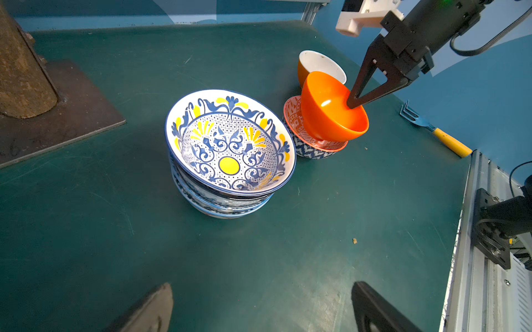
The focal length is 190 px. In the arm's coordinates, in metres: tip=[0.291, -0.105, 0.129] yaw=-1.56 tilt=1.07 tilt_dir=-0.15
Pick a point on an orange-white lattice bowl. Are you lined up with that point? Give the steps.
Orange-white lattice bowl: at (294, 116)
Going straight down, the gripper lands at: (230, 296)
Gap right in the picture ≈ 0.074 m
Gap up in the picture ≈ 0.230 m
Picture right, in the arm's axes = (cos(yaw), sin(yaw)) = (cos(-1.56), sin(-1.56)) = (0.011, -1.000)
Picture up, in the arm's axes = (-sin(yaw), cos(yaw)) = (1.000, 0.011)
Move = gap right · picture right + gap up · picture up = 0.074 · (0.011, -1.000) + 0.230 · (1.000, 0.011) = (0.231, -0.071) m
Target = tip + move = (0.291, -0.105) + (0.231, -0.071) = (0.522, -0.176) m
Distance to move = √(0.231² + (-0.071)²) = 0.242 m
Lined up (within 0.02 m)? 0.242 ≥ 0.02, so no
